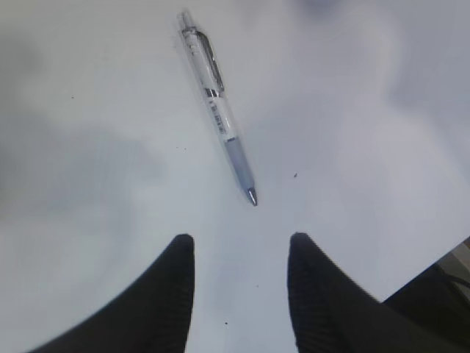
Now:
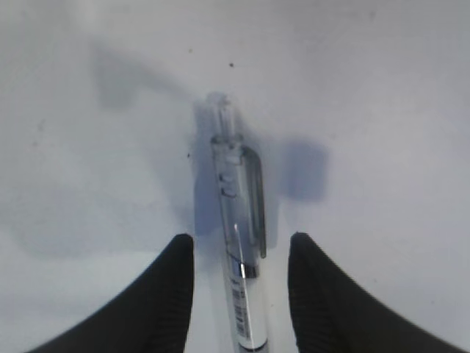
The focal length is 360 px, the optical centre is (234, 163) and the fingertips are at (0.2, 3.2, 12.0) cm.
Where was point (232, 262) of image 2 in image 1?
[206, 92]
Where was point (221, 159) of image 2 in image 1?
[188, 38]
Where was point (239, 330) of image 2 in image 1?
[220, 131]
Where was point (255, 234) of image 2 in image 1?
[214, 76]
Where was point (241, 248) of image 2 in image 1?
[207, 81]
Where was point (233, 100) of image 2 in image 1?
[187, 12]
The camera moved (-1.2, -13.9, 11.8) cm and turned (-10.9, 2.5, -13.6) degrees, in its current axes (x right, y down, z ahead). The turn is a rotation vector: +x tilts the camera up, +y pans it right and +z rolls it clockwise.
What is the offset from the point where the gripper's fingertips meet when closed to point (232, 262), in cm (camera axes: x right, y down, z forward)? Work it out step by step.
Same point in image 1: (206, 92)
Lens distortion: small
With the camera's turn undone = (206, 92) rotated by (10.9, -2.5, 13.6) degrees = (215, 10)
Parallax in y = 10 − 262 = -252 px
Pixels from centre = 10 − 163 = -153 px
Depth = (focal length × move down − pixels from centre × move ahead) / parallax = (360 × (-13.9) − (-153) × 11.8) / (-252) = (-5004 − (-1805.4)) / (-252) = -3198.6 / (-252) = 12.7 cm
Right of the camera = (x − centre x) × depth / focal length = (232 − 234) × 12.7 / 360 = -0.1 cm
Down from the camera = (y − centre y) × depth / focal length = (262 − 163) × 12.7 / 360 = 3.5 cm
Offset = (right, down, depth) − fingertips = (-0.1, 3.5, 12.7) − (0.2, 3.2, 12.0) = (-0.3, 0.3, 0.7) cm
Between the fingers? yes
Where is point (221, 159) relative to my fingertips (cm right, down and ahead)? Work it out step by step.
Same point in image 1: (188, 38)
Lens distortion: small
With the camera's turn undone = (188, 38) rotated by (10.9, -2.5, 13.6) degrees = (209, -56)
Parallax in y = -56 − 159 = -215 px
Pixels from centre = -56 − 163 = -219 px
Depth = (focal length × move down − pixels from centre × move ahead) / parallax = (360 × (-13.9) − (-219) × 11.8) / (-215) = (-5004 − (-2584.2)) / (-215) = -2419.8 / (-215) = 11.3 cm
Right of the camera = (x − centre x) × depth / focal length = (221 − 234) × 11.3 / 360 = -0.4 cm
Down from the camera = (y − centre y) × depth / focal length = (159 − 163) × 11.3 / 360 = -0.1 cm
Offset = (right, down, depth) − fingertips = (-0.4, -0.1, 11.3) − (0.2, 3.2, 12.0) = (-0.6, -3.3, -0.7) cm
Between the fingers? no
